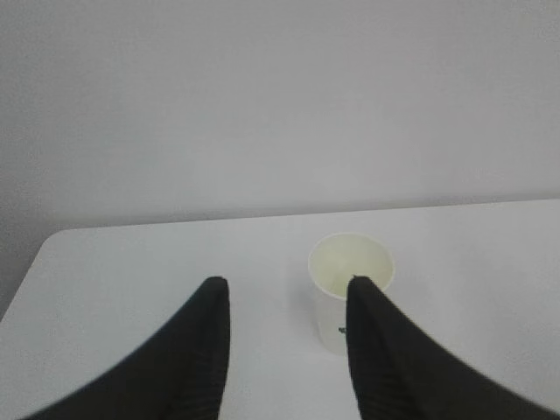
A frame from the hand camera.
Operator: the depth at point (5, 290)? Report lengths in centimetres. Reply in plain English.
Robot: It's 65 centimeters away.
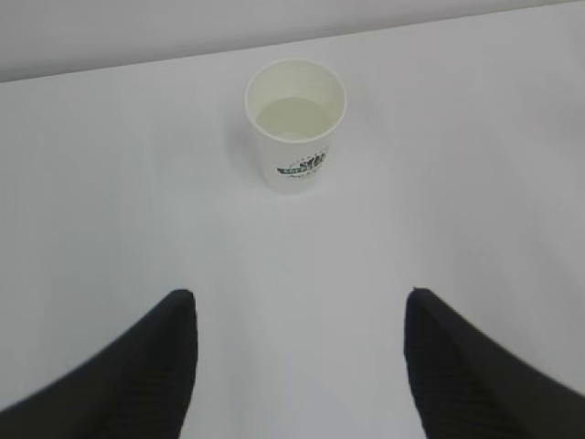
Operator: the depth at point (347, 114)? Report lengths in centimetres. Reply in plain English.
Robot: It's 51 centimeters away.
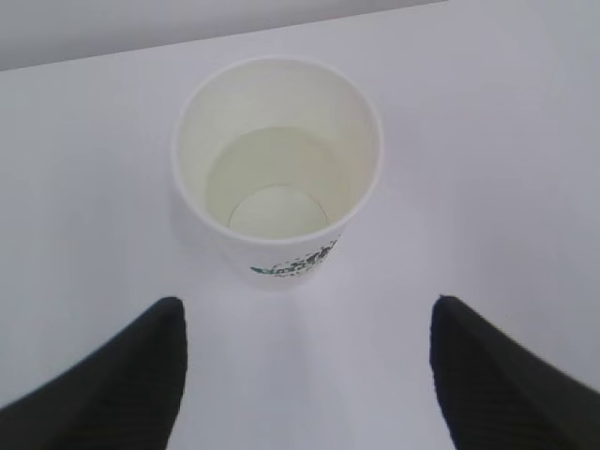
Operator: the depth at point (475, 187)? Report lengths in centimetres. Reply in plain English.
Robot: It's 31 centimeters away.
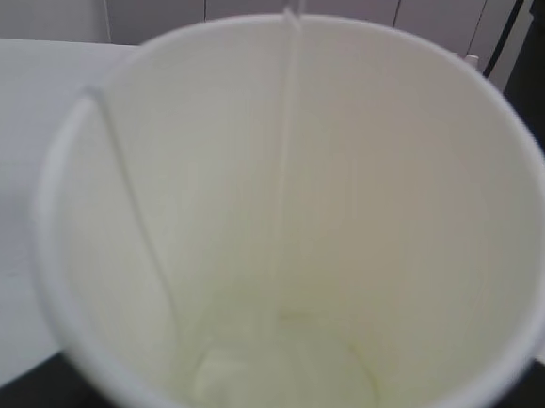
Operator: the depth at point (29, 196)? Report lengths in centimetres. Reply in plain English.
Robot: It's 30 centimeters away.
